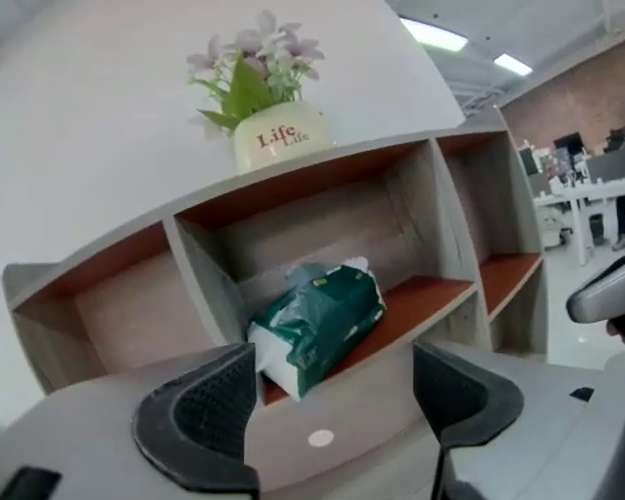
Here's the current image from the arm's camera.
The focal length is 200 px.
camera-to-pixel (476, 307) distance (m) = 0.233
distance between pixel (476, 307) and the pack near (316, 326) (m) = 0.242
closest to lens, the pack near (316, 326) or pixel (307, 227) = pack near (316, 326)
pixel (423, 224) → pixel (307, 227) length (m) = 0.186
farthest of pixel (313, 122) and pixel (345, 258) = pixel (345, 258)
